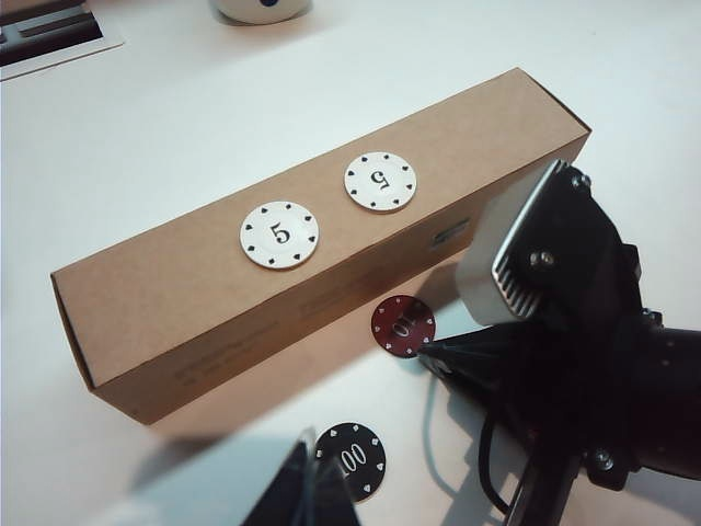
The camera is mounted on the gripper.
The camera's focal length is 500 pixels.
[request] Tell the distance of the fingers tips to the red chip. Reply in plain English.
[reply] The distance from the fingertips to the red chip is 207mm.
